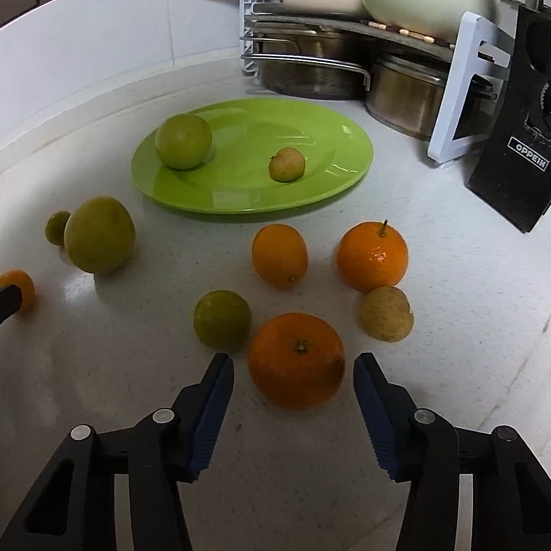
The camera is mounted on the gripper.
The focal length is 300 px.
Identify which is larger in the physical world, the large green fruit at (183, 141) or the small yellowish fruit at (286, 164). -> large green fruit
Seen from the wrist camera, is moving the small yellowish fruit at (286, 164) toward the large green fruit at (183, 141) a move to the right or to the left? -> left
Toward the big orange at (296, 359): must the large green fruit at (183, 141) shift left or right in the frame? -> right
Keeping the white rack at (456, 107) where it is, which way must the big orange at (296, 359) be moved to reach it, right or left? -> right
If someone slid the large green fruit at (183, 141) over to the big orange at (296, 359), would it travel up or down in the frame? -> down
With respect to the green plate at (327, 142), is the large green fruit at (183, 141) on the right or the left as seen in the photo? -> left
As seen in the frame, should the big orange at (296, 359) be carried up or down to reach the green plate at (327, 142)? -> up
